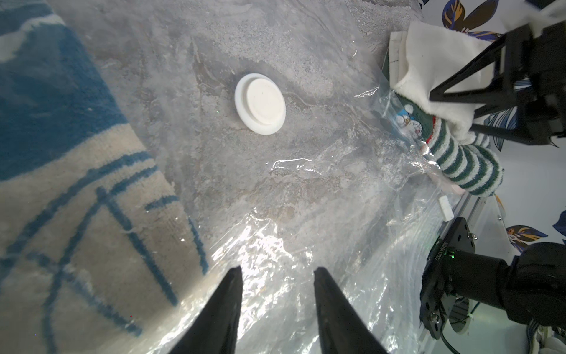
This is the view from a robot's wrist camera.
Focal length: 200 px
Left or right: which way must the jaws travel to line up with the black mount at (456, 242)?
right
What about the flat vacuum bag at (276, 239), within 5 cm of the jaw tips?
no
How far away along the pointing direction is the black mount at (456, 242) from the gripper fingertips (centimeters)?
19.3 cm
